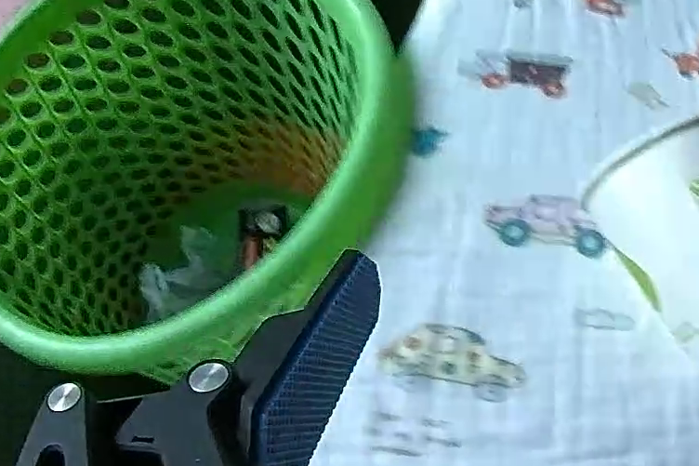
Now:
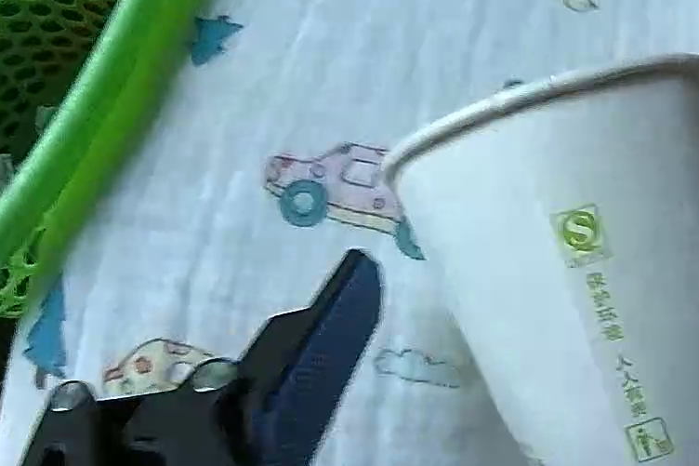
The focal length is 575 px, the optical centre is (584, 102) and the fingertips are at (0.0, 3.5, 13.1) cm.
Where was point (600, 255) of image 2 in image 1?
out of view
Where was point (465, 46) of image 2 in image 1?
[594, 136]
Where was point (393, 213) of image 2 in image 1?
[573, 232]
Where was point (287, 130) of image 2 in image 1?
[494, 190]
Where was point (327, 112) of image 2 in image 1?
[518, 178]
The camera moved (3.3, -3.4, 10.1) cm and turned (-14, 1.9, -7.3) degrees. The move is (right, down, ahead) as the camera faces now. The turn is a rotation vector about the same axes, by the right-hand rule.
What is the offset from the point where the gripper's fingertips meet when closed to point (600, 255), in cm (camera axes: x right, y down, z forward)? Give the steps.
Same point in image 1: out of view, so can't triangulate
Depth ≈ 9.0 cm
Right of the camera = (x - centre x) × depth / focal length = (600 - 584) × 9.0 / 575 = 0.3 cm
Down from the camera = (y - centre y) × depth / focal length = (255 - 102) × 9.0 / 575 = 2.4 cm
From the fingertips = (right, down, depth) - fingertips = (0.3, 2.4, 9.0) - (0.0, 3.5, 13.1) = (0.3, -1.1, -4.1) cm
Between the fingers? no
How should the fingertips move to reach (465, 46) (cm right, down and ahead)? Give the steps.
Same point in image 1: (594, 136)
Lens distortion: small
With the camera's turn undone = (594, 136) rotated by (14, -1.9, 7.3) degrees = (580, -6)
Parallax in x = 580 - 465 = 115 px
Pixels from centre = 580 - 584 = -4 px
Depth = (focal length × move right - pixels from centre × move ahead) / parallax = (575 × 3.3 - (-4) × 10.1) / 115 = (1897.5 - (-40.4)) / 115 = 1937.9 / 115 = 16.9 cm
Right of the camera = (x - centre x) × depth / focal length = (465 - 584) × 16.9 / 575 = -3.5 cm
Down from the camera = (y - centre y) × depth / focal length = (46 - 102) × 16.9 / 575 = -1.6 cm
From the fingertips = (right, down, depth) - fingertips = (-3.5, -1.6, 16.9) - (0.0, 3.5, 13.1) = (-3.5, -5.1, 3.8) cm
Between the fingers? no
